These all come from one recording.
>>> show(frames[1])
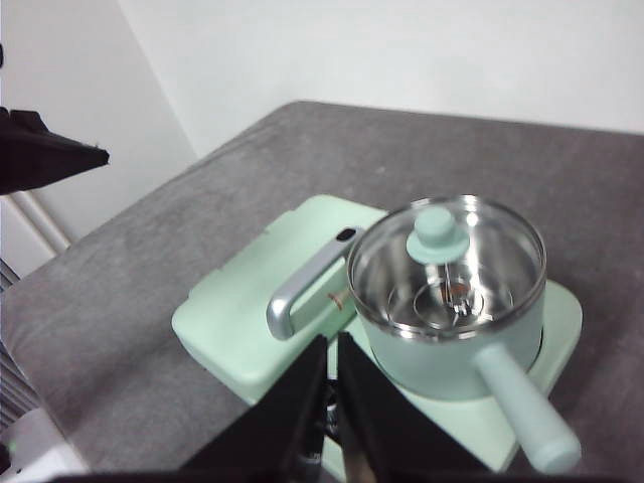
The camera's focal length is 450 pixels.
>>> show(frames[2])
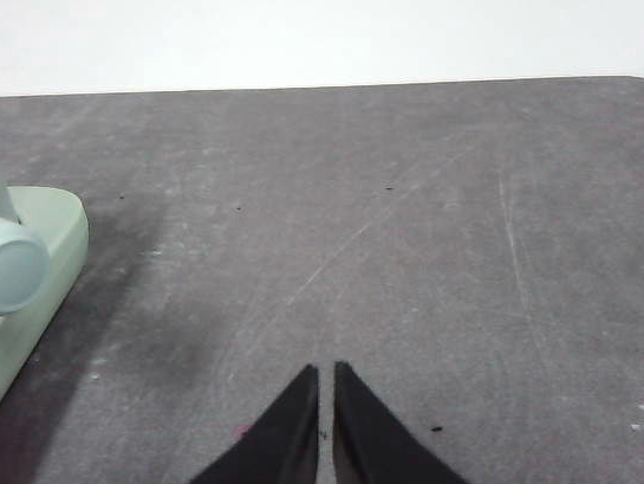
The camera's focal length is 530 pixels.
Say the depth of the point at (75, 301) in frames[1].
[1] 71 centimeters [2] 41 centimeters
1
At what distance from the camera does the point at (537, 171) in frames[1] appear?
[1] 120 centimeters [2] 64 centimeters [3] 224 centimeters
2
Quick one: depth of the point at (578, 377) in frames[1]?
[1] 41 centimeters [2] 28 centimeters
1
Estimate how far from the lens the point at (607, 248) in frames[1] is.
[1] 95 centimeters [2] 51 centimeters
2
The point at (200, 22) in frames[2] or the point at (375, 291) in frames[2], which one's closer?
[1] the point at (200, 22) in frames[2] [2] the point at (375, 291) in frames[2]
2
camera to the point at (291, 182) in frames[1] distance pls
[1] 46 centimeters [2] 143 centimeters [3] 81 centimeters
3
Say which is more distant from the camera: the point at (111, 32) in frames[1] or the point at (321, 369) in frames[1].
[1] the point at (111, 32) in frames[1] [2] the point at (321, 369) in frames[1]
1
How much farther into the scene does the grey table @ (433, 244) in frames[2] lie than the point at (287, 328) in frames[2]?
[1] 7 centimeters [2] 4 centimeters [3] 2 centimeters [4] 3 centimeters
1
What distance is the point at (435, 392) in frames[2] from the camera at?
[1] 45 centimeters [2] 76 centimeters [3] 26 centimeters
3
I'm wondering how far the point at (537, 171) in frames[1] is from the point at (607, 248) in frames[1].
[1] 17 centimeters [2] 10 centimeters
1
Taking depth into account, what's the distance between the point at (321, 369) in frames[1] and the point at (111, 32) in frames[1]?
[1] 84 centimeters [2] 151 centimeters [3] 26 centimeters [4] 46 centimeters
2
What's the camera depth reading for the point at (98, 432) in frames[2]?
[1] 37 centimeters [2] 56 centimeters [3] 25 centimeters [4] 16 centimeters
3
